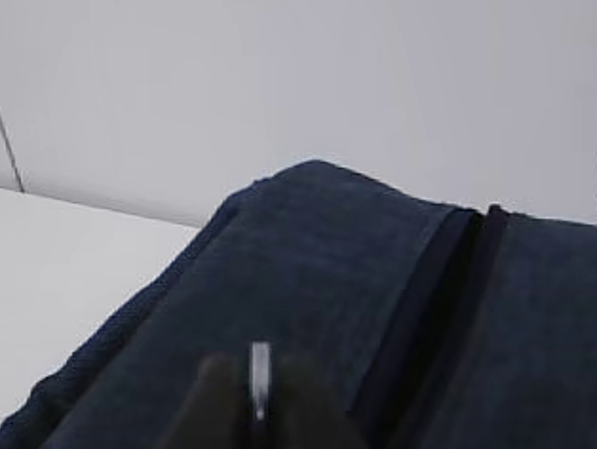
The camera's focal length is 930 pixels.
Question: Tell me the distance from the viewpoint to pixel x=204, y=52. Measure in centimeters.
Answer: Approximately 54.4 centimeters.

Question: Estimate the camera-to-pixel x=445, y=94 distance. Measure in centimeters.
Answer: Approximately 48.6 centimeters.

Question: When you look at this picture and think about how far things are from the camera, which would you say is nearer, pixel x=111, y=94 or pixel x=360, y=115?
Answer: Pixel x=360, y=115.

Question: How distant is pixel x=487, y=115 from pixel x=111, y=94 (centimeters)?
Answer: Approximately 25.0 centimeters.

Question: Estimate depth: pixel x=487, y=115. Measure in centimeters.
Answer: Approximately 48.2 centimeters.

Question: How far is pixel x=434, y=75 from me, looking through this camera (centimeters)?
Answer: Approximately 48.2 centimeters.

